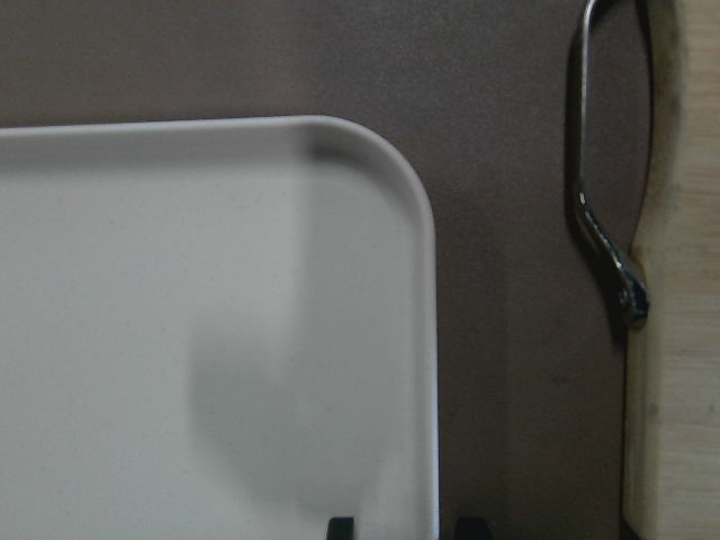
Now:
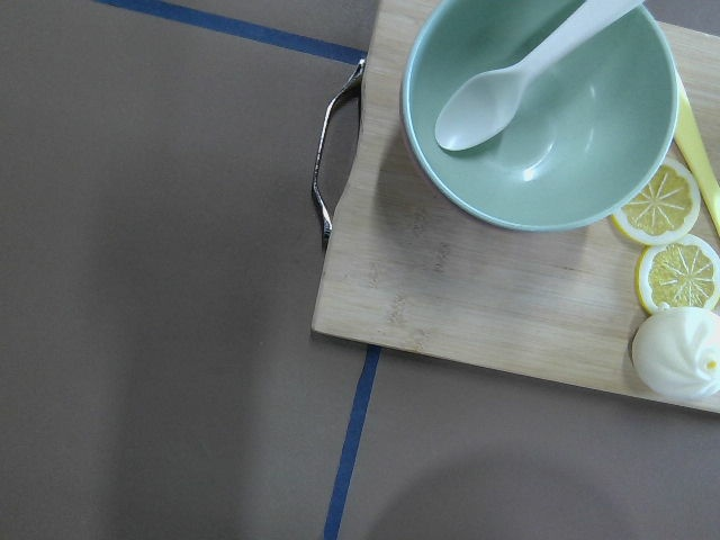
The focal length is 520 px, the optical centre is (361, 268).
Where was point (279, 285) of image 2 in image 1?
[534, 442]
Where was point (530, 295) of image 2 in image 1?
out of view
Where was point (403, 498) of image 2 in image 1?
out of view
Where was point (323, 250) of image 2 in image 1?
[621, 343]
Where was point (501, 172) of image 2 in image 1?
out of view
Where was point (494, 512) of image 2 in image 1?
out of view
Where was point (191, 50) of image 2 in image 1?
out of view
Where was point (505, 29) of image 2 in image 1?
out of view
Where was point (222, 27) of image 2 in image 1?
out of view
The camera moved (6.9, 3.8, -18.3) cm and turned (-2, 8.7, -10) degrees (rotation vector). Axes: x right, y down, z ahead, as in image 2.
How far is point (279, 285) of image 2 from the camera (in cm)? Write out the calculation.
Same point in image 1: (534, 442)
Lens distortion: small
Without the rotation = (534, 442) rotated by (2, -8.7, 10) degrees = (419, 436)
Disparity in y = 436 - 285 = 151 px
Pixels from centre = 436 - 268 = 168 px
Depth = (focal length * move down - pixels from centre * move ahead) / disparity = (520 * 3.8 - 168 * (-18.3)) / 151 = (1976 - (-3074.4)) / 151 = 5050.4 / 151 = 33.4 cm
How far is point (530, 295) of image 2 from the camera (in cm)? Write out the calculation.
Same point in image 1: out of view, so can't triangulate
Depth by eye: about 33.0 cm
